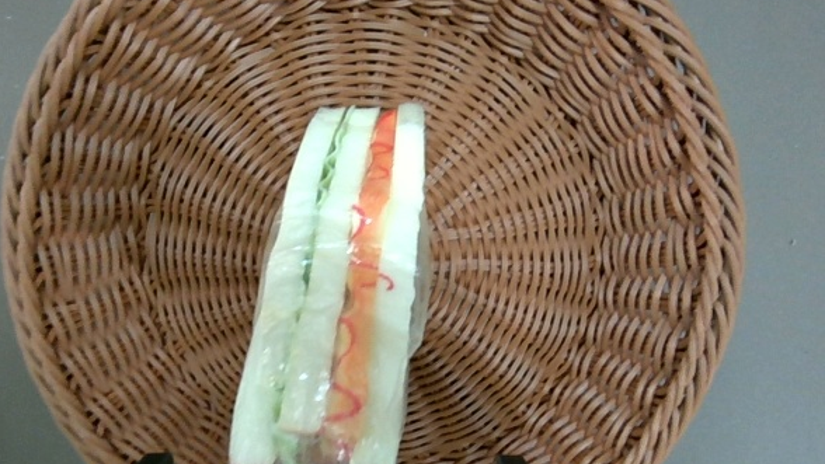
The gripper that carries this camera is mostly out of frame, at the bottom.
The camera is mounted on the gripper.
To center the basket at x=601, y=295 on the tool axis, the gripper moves 11.6 cm right and 3.4 cm up.
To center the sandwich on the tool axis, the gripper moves 0.2 cm left and 4.6 cm up.
